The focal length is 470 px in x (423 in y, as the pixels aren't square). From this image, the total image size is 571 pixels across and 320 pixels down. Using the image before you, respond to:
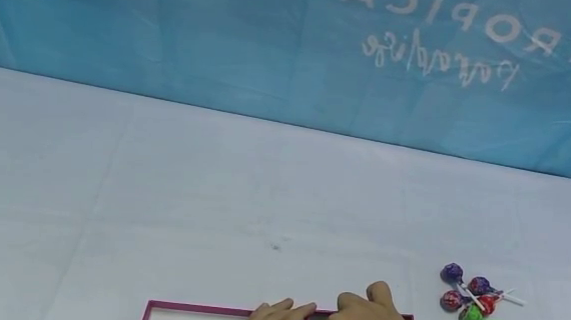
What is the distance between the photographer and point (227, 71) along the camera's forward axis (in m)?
0.697

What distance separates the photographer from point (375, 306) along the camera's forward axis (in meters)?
0.425

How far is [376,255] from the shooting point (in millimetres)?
592

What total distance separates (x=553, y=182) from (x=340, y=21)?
1.527 ft

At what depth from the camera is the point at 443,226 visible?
0.639m

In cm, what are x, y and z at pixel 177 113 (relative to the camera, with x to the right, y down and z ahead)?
(-15.4, -7.3, 75.2)

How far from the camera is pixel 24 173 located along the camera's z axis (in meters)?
0.635

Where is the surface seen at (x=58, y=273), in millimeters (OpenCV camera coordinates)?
(-233, 134, 534)

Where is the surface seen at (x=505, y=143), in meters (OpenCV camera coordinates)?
(0.353, -0.033, 0.723)

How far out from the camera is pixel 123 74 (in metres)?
0.731

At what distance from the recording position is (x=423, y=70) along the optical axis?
0.646m

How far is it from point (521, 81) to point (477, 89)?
61 millimetres

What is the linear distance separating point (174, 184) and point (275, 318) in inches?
10.41

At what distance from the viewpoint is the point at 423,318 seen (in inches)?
21.26

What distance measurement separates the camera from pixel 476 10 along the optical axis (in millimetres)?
573
